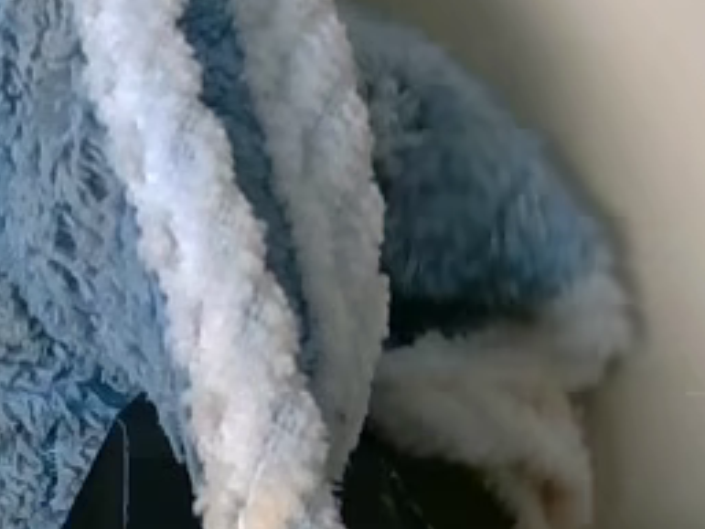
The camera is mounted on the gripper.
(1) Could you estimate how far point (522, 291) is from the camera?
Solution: About 0.103 metres.
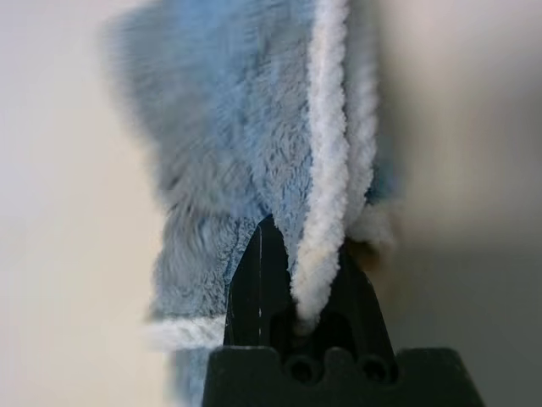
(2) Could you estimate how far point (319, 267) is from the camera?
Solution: About 0.082 metres.
